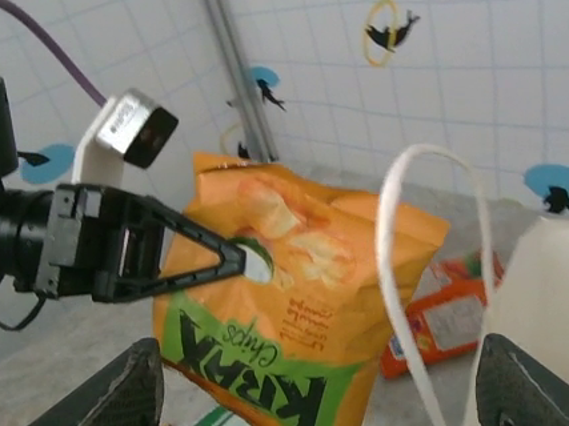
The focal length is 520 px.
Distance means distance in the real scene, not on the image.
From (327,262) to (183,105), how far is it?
0.710 meters

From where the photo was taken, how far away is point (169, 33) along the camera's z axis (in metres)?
0.879

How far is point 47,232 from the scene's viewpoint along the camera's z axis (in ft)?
0.958

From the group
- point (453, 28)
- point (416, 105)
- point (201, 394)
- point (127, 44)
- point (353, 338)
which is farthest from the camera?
point (127, 44)

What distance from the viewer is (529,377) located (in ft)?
0.244

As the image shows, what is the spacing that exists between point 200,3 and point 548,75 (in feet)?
1.954

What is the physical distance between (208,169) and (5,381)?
558 mm

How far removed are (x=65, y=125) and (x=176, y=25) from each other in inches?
9.96

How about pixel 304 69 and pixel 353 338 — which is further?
pixel 304 69

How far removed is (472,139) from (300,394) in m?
0.525

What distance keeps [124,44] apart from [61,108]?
0.471ft

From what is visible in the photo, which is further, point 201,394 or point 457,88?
point 457,88

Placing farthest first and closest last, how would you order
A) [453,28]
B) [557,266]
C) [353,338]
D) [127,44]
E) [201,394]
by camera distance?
[127,44], [453,28], [201,394], [353,338], [557,266]

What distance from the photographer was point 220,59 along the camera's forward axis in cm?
96.1

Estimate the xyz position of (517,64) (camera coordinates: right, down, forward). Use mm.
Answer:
(285, -181, 610)

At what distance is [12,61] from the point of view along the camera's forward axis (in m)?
0.727

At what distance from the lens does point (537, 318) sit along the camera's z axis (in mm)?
275

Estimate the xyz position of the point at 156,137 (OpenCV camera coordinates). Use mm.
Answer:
(-81, -48, 333)

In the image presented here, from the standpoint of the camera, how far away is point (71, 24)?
2.519 feet

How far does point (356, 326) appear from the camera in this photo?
28.5 centimetres

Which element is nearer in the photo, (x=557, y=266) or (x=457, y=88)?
(x=557, y=266)

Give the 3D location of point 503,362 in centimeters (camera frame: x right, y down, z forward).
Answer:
(3.5, 2.4, 8.2)

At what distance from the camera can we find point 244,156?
105.3cm
